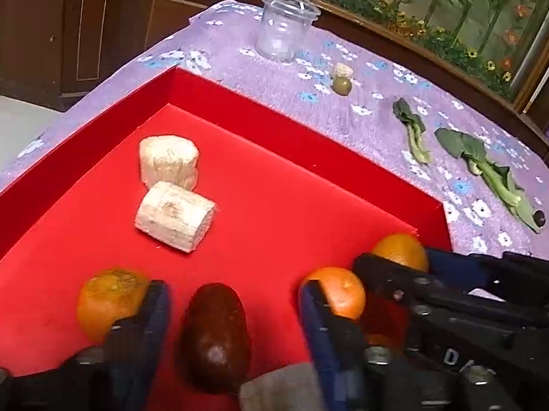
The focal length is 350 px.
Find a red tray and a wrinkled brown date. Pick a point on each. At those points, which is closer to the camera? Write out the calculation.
Red tray: pixel (300, 204), depth ≈ 23.1 cm
Wrinkled brown date: pixel (213, 346), depth ≈ 11.6 cm
Depths: 11.6 < 23.1
Answer: wrinkled brown date
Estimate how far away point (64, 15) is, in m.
1.110
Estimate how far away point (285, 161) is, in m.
0.259
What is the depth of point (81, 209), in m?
0.168
